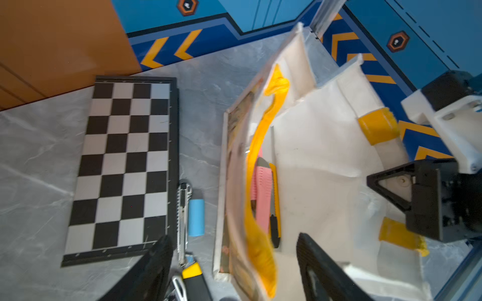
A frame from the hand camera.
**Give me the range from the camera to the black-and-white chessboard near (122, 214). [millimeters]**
Around 271 millimeters

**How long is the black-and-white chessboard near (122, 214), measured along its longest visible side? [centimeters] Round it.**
Around 31 centimeters

